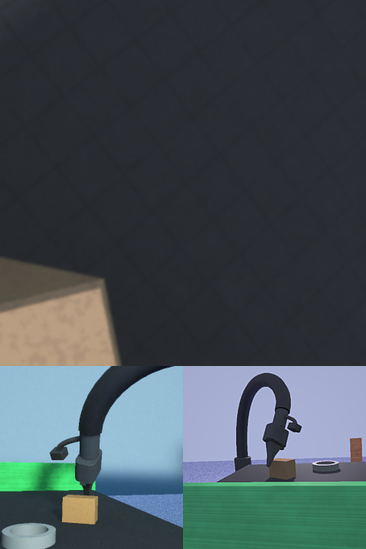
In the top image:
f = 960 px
What's the 3D distance pixel x=21, y=239 to pixel x=235, y=22? Tell me briefly. -> That's roughly 58mm.
What's the 3D distance pixel x=181, y=103 to pixel x=249, y=314? Tell me briefly. -> That's roughly 43mm.
Guess how far pixel x=235, y=22 is from the lens. Tell me briefly. -> Looks like 187mm.
